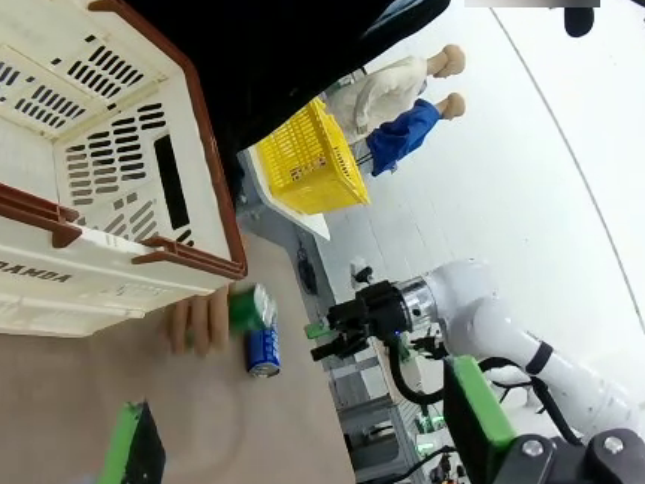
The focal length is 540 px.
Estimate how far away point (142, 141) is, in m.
0.570
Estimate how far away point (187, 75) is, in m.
0.560
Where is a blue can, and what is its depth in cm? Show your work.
Pixel: (263, 359)
Edge pixels: (263, 327), (263, 377)
Size in the image = 377 - 327 = 50 px
Actual size: about 8.6 cm
Depth = focal length * actual size / size in the image = 540 * 8.6 / 50 = 92.9 cm
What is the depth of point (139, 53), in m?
0.519
